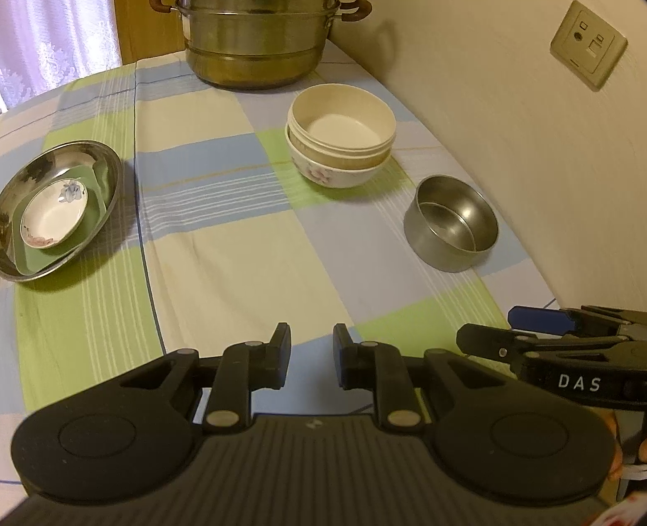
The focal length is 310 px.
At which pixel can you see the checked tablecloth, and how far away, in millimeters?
(222,249), 304 millimeters

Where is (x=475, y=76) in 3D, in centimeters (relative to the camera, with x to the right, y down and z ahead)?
(23.7, -28.3, 37.0)

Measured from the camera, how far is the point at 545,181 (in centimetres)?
33.4

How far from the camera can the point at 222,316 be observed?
10.65 inches

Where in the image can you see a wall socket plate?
[587,44]

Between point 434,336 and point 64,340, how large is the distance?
1.243 feet

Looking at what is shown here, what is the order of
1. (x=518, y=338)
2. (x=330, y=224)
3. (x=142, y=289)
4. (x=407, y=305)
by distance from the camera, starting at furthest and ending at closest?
(x=330, y=224) > (x=407, y=305) > (x=142, y=289) > (x=518, y=338)

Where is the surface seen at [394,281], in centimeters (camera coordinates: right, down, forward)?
(7.6, 2.0, 32.4)

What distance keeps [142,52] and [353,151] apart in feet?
1.89

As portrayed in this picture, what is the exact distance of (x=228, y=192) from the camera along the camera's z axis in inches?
13.46

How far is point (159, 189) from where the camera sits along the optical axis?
1.069 ft

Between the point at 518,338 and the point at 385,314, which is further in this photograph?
the point at 385,314

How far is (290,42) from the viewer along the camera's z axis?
15.16 inches

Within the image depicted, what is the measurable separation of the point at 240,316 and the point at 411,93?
0.50m

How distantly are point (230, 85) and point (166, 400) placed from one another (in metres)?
0.51

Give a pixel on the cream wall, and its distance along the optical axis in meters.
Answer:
(509, 116), 0.350 meters

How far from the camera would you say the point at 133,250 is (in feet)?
0.93

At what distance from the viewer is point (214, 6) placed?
309 mm

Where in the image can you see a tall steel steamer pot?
(255, 37)

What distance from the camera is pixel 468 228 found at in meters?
0.38

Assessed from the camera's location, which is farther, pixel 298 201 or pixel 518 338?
pixel 298 201
